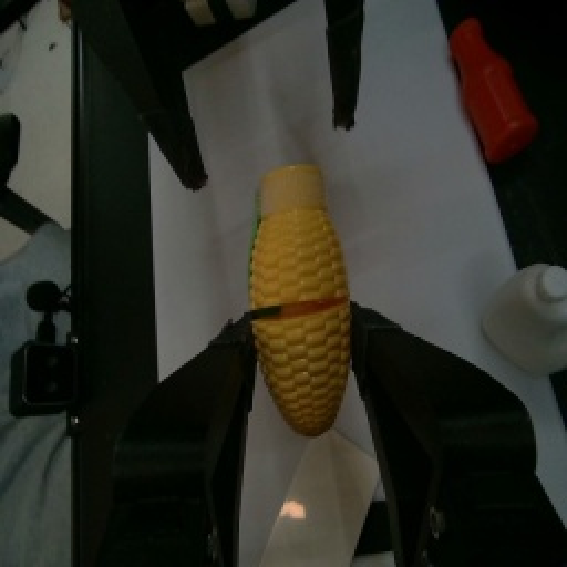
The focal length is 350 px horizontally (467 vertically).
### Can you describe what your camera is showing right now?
A yellow toy corn cob sits between two black gripper fingers, above a white sheet on a dark surface. A red bottle-shaped object and a white bottle-like object are on the right, and another pair of black gripper-like prongs reaches in from the top. On the left, past the dark edge, there is a small black device and some greyish-blue fabric.

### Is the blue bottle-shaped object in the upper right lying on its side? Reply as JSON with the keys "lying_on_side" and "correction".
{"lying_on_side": null, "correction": "The bottle-shaped object in the upper right is red, not blue, and I can't be sure from this view whether it is lying down."}

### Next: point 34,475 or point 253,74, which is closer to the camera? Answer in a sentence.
Point 253,74 is closest.

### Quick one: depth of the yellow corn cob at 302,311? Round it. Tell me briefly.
12 cm or so.

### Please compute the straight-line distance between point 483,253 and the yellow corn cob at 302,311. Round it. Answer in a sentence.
My estimate is 17 cm.

